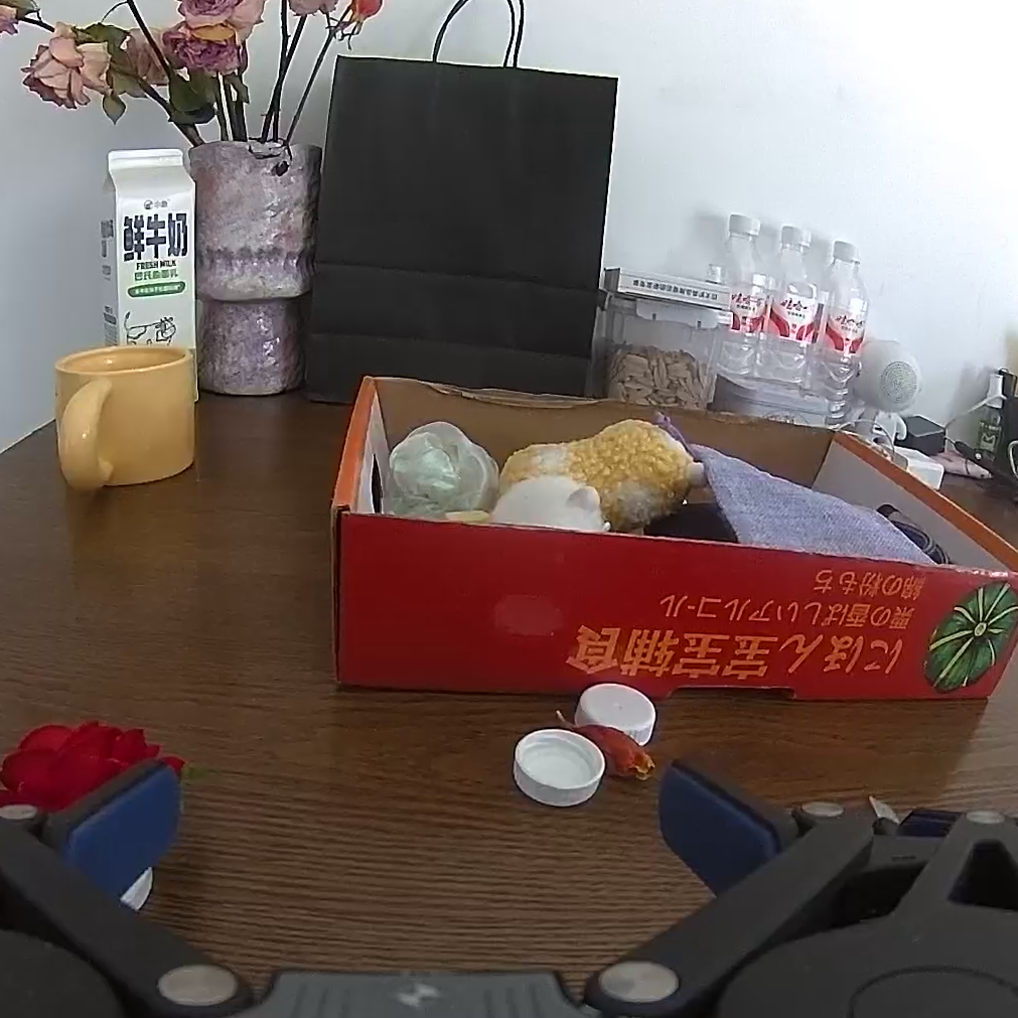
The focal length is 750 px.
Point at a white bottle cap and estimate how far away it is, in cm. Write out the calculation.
Pixel: (606, 706)
Edge pixels: (580, 698), (655, 722)
Size in the image = √((655 − 580)² + (722 − 698)²) = 79 px
Real size ≈ 2.9 cm
Distance = focal length × real size ÷ size in the image = 750 × 2.9 ÷ 79 = 27.5 cm
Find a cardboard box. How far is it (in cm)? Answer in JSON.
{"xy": [438, 605], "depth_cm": 26.3}
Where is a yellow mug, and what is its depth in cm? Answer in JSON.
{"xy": [125, 401], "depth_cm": 42.9}
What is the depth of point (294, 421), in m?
0.61
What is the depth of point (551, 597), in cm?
26.2
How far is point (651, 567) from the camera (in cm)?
25.6
